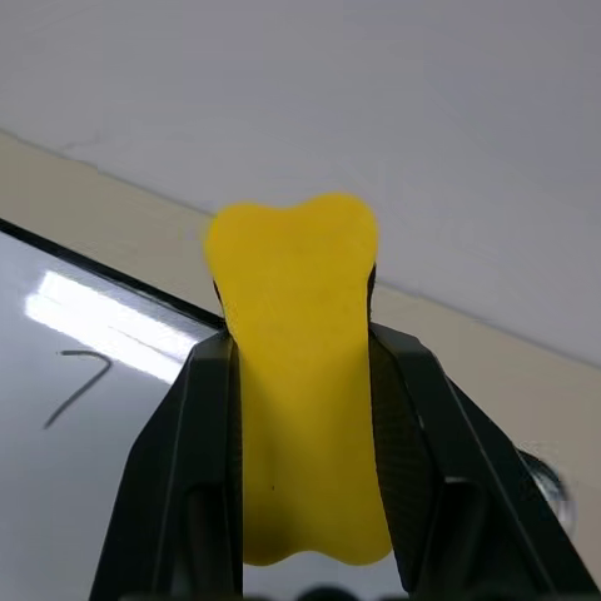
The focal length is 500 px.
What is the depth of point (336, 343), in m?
0.09
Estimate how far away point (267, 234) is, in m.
0.10
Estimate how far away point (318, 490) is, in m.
0.09
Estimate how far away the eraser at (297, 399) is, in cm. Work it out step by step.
Actual size ~ 6.6 cm
Edges: (289, 206), (304, 551)
Size in pixels = sqrt((304 - 289)**2 + (551 - 206)**2) = 345 px
Depth = focal length * actual size / size in pixels = 500 * 6.6 / 345 = 9.6 cm
